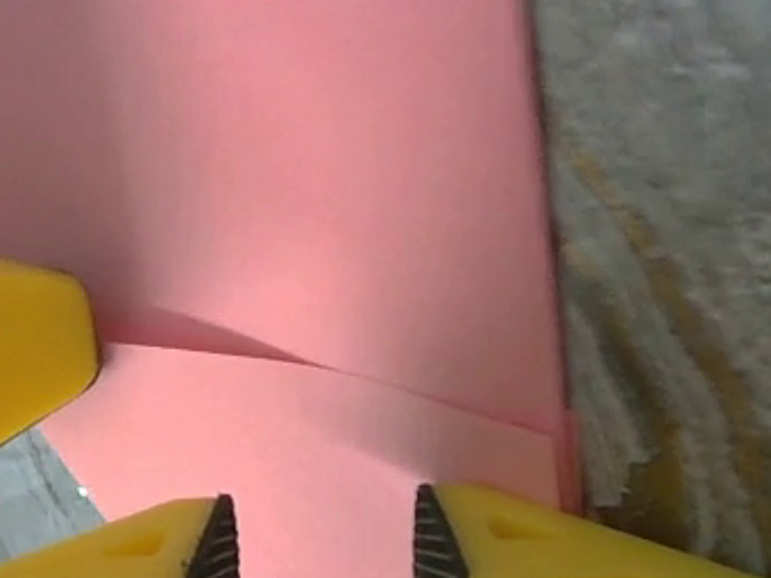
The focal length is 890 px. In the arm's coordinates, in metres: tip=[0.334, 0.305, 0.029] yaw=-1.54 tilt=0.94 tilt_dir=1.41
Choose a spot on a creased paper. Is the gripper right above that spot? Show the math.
Creased paper: pixel (246, 14)
Going straight down, the gripper lands at: (396, 496)
Error right in the picture ≈ -0.024 m
Error up in the picture ≈ 0.052 m
Picture right, in the arm's axes = (cos(yaw), sin(yaw)) = (cos(-1.54), sin(-1.54)) = (0.031, -1.000)
Picture up, in the arm's axes = (-sin(yaw), cos(yaw)) = (1.000, 0.031)
Move = error right × picture right + error up × picture up = -0.024 × (0.031, -1.000) + 0.052 × (1.000, 0.031) = (0.051, 0.026) m
Target = tip + move = (0.334, 0.305) + (0.051, 0.026) = (0.385, 0.331) m
Length of the move = √(0.051² + 0.026²) = 0.057 m
Lined up (within 0.02 m)? 0.057 ≥ 0.02, so no
